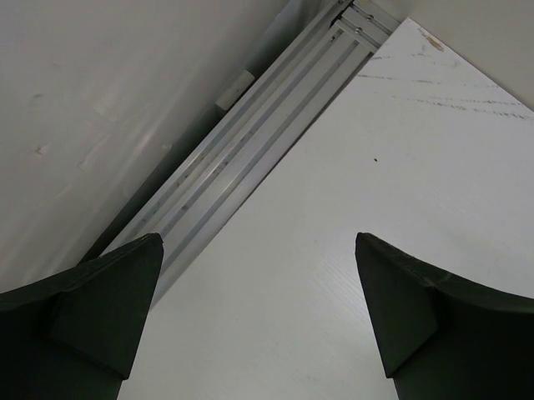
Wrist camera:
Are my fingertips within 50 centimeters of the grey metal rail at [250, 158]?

yes

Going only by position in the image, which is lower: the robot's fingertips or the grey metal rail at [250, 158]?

the robot's fingertips

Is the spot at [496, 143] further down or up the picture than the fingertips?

up

